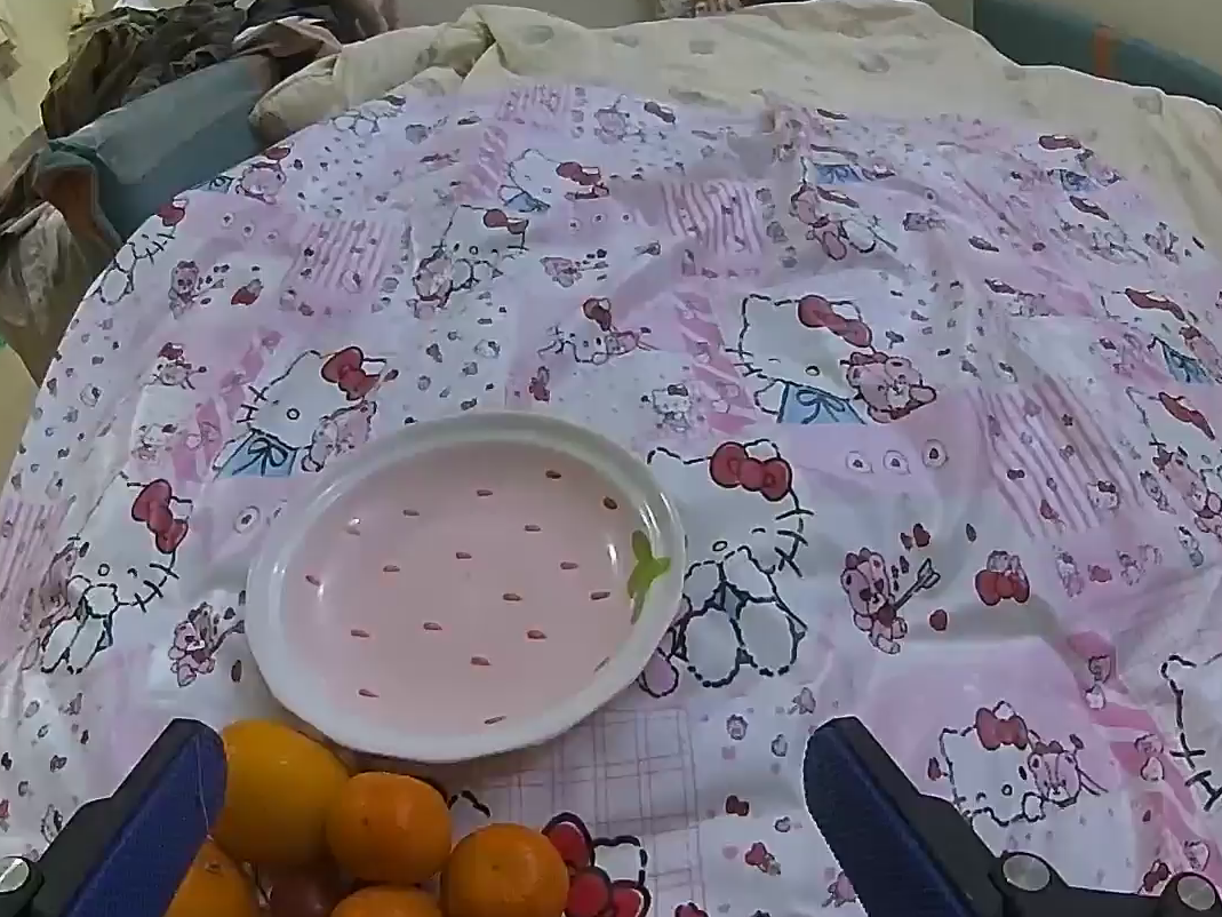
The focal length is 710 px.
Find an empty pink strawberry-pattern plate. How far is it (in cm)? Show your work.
Position in the image: (470, 583)
Edge pixels: (252, 649), (681, 524)
Span in pixels = √((681 − 252)² + (649 − 524)²) = 447 px
Actual span ≈ 19.6 cm
Depth = focal length × actual span ÷ span in pixels = 710 × 19.6 ÷ 447 = 31.1 cm
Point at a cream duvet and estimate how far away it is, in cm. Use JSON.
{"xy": [830, 63], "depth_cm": 88.5}
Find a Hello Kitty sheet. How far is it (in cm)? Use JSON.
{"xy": [944, 360], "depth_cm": 35.0}
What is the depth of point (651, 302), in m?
0.467
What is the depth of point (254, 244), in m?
0.558
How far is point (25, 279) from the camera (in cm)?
69.9
